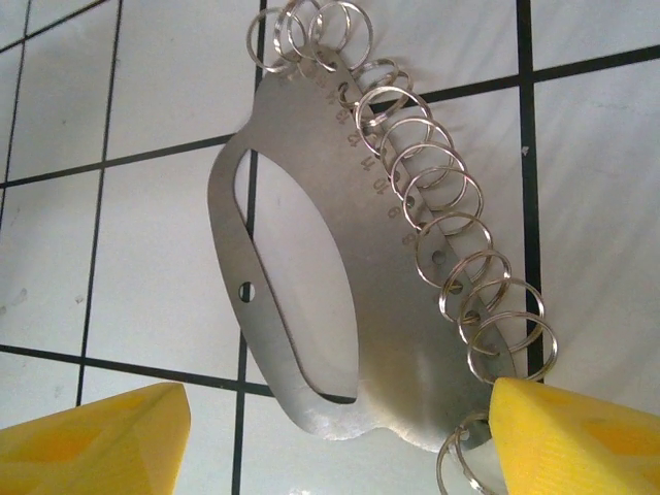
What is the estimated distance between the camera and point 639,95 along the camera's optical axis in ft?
0.35

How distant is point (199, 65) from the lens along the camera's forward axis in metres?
0.19

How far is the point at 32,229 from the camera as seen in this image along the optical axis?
0.24 m

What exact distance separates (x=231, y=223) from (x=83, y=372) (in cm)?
11.3

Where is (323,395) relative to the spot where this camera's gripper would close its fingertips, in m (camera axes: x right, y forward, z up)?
(-0.004, 0.044, -0.014)

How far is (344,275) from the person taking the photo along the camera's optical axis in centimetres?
13.9

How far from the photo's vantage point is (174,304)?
0.17m

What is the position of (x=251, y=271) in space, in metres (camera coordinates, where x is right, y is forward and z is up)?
(-0.030, 0.158, -0.008)

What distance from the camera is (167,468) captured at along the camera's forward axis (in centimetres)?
8.4

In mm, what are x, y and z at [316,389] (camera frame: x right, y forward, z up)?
(-5, 139, -47)

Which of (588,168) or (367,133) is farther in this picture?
(367,133)

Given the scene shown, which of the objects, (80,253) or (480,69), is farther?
(80,253)

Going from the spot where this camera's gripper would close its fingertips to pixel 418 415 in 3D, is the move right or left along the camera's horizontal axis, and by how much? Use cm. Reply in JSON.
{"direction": "right", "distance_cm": 2.4}

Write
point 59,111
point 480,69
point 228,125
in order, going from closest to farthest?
point 480,69
point 228,125
point 59,111

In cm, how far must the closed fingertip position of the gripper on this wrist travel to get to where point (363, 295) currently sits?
4.7

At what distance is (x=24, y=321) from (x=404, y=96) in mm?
237

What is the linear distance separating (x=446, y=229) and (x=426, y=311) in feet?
0.09

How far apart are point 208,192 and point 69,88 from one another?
0.455 feet

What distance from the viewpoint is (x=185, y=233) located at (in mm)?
177

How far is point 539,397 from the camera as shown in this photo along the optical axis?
0.257 ft

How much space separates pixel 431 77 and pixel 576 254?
0.07m

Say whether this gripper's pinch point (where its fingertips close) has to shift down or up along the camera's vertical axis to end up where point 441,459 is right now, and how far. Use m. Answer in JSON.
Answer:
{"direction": "down", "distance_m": 0.026}

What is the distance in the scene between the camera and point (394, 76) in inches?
5.50

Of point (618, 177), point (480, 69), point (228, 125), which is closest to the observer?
point (618, 177)

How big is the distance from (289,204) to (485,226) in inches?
2.78

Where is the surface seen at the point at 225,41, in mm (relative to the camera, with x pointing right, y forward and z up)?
(-47, 181, 94)
